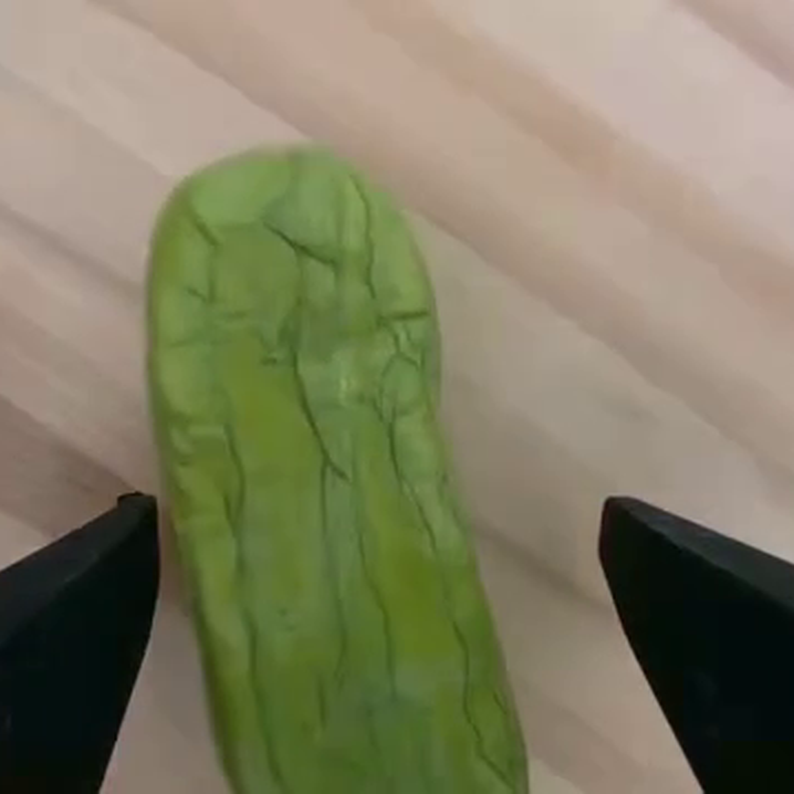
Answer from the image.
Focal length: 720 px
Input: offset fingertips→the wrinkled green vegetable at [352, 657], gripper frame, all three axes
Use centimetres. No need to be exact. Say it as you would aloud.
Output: left by one centimetre / down by one centimetre / back by two centimetres
